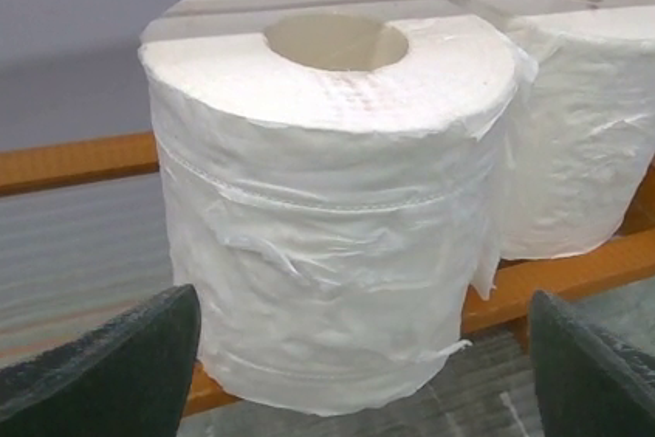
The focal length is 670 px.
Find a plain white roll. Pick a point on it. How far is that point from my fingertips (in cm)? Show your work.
Where the fingertips would meet: at (360, 304), depth ≈ 14.9 cm
Plain white roll: at (333, 82), depth ≈ 16.6 cm
Forward = object depth − fingertip depth = 16.6 − 14.9 = 1.7 cm
Right of the fingertips ≈ -0.7 cm
Down from the fingertips ≈ -5.3 cm
Straight-line distance = √(forward² + right² + down²) = √(1.7² + (-0.7)² + (-5.3)²) = 5.6 cm
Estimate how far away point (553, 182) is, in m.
0.25
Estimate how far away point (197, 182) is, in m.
0.17
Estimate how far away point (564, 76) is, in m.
0.22
